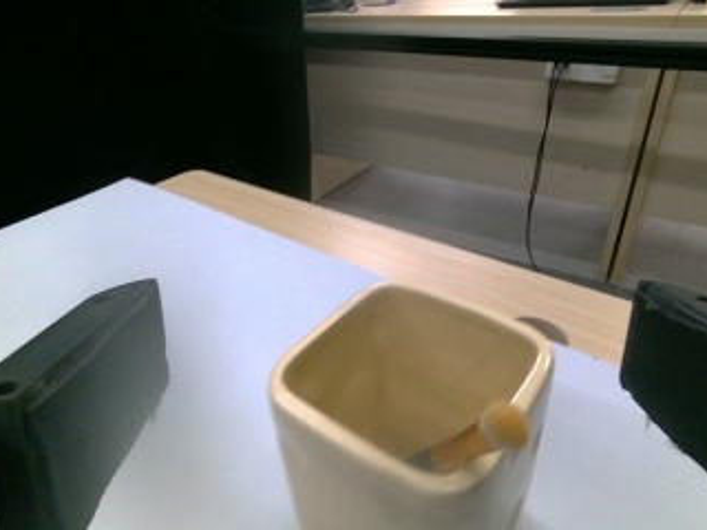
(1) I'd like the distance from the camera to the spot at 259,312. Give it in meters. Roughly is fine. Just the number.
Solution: 0.38
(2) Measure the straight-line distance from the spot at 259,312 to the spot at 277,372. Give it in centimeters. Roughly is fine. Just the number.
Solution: 21
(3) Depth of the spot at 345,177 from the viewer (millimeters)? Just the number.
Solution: 2116
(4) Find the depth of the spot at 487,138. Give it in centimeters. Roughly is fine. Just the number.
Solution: 143
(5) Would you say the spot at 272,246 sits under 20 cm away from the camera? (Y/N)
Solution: N
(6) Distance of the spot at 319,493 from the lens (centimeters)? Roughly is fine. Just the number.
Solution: 17
